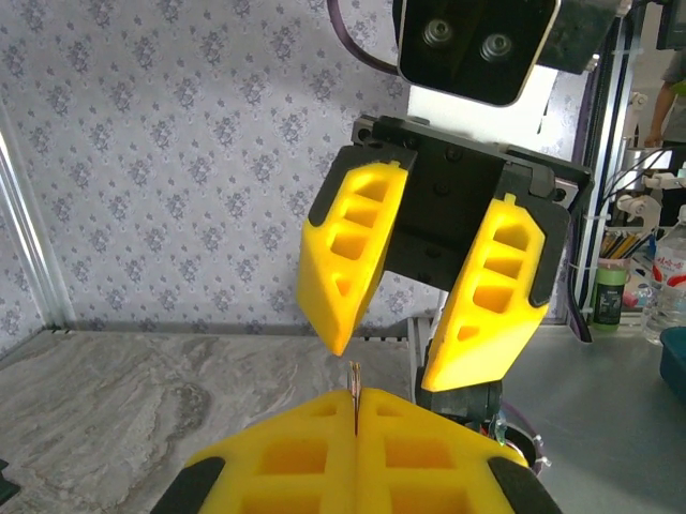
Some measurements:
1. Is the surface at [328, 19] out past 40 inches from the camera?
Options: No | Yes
No
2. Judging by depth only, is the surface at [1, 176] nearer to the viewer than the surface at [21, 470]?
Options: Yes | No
No
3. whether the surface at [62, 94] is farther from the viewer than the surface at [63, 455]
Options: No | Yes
Yes
